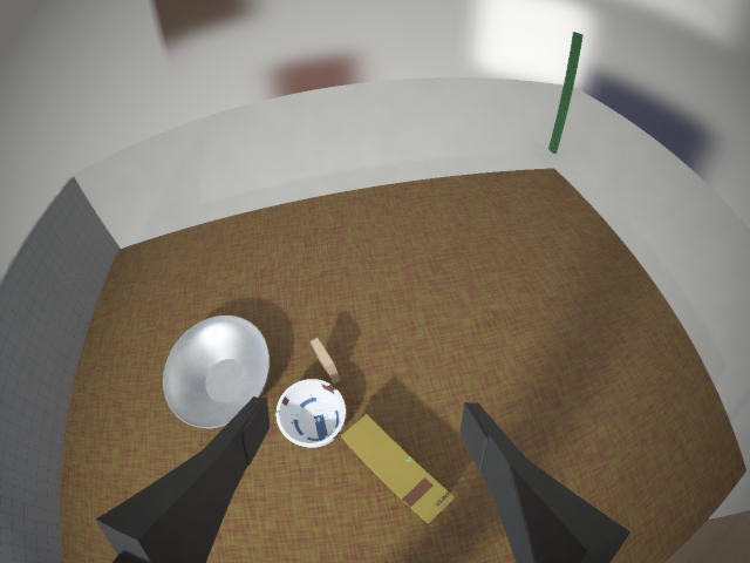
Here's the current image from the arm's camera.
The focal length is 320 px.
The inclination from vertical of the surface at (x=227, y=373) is 90 degrees.
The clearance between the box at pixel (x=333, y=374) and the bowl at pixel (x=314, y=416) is 1.7 centimeters.
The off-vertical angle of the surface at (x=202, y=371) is 62 degrees.
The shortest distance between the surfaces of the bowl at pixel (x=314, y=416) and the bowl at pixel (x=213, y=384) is 3.3 centimeters.
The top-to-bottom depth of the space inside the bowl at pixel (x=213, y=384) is 5.8 centimeters.
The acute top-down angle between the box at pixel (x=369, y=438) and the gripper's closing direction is 47 degrees.
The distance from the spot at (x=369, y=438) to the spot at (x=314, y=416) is 13.0 centimeters.
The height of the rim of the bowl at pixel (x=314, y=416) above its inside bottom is 4.9 centimeters.
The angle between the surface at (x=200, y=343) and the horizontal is 42 degrees.
